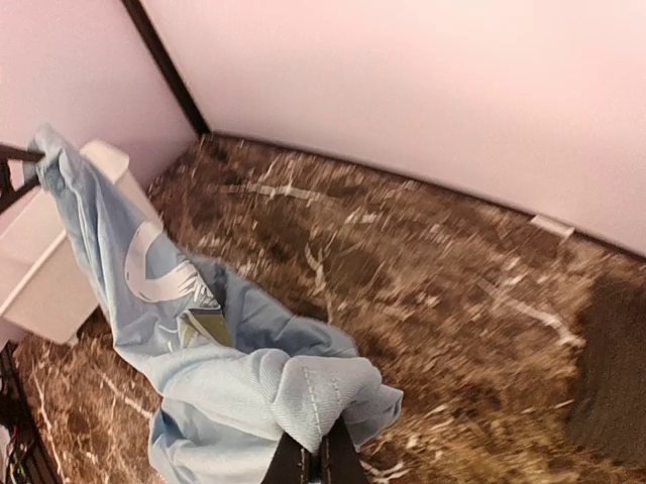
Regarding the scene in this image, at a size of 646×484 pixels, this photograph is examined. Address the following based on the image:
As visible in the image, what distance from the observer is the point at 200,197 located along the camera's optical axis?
0.642 m

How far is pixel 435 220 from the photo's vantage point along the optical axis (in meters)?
0.458

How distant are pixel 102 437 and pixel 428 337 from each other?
0.468 meters

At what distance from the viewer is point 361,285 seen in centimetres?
43.0

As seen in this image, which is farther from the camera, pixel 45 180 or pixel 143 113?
pixel 143 113

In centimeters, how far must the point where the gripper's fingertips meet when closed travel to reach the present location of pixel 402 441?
27.2

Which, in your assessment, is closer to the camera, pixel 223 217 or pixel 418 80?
pixel 418 80

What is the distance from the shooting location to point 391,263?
17.22 inches

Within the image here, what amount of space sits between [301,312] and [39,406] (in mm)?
518

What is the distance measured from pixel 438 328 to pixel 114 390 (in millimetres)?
459

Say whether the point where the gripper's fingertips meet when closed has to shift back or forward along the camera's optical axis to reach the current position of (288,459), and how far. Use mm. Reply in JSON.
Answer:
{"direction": "back", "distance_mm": 29}

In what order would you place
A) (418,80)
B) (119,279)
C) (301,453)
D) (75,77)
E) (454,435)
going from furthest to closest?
1. (75,77)
2. (418,80)
3. (454,435)
4. (119,279)
5. (301,453)

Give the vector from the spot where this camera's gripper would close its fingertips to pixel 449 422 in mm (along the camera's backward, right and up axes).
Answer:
(-207, 138, -131)

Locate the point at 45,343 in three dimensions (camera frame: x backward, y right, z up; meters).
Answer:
(-0.525, -0.533, -0.201)

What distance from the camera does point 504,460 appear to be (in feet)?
0.846

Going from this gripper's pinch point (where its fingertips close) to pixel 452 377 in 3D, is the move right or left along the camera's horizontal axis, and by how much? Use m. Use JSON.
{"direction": "right", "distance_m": 0.147}

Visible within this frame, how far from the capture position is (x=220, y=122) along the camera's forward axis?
2.569 ft

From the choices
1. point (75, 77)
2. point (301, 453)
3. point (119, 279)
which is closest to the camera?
point (301, 453)

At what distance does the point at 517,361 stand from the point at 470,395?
0.211 ft

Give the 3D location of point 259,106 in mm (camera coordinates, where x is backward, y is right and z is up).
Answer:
(-648, -108, 272)

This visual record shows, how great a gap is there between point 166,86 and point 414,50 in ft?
2.009

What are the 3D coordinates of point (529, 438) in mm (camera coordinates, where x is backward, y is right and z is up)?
(-262, 216, -196)

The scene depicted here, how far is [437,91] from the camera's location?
400 mm

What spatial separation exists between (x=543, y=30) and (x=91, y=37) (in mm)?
787

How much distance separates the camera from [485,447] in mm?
273

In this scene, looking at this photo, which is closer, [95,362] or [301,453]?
[301,453]

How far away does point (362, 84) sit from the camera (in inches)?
18.32
